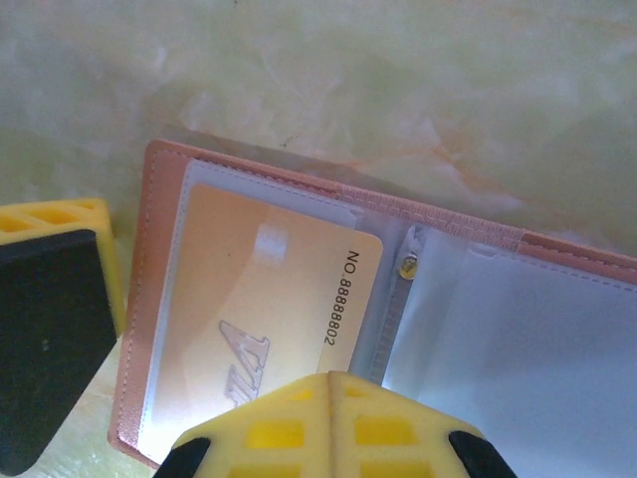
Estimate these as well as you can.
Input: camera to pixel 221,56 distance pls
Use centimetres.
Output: Estimated at 10.9 centimetres.
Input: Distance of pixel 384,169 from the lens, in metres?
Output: I'd say 0.099 metres.
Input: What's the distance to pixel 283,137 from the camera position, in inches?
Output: It's 4.2 inches away.
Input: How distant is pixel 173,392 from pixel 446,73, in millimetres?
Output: My estimate is 120 millimetres.
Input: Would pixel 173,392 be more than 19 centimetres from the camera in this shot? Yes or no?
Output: No
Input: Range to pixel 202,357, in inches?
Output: Pixel 202,357 sits about 4.5 inches away.
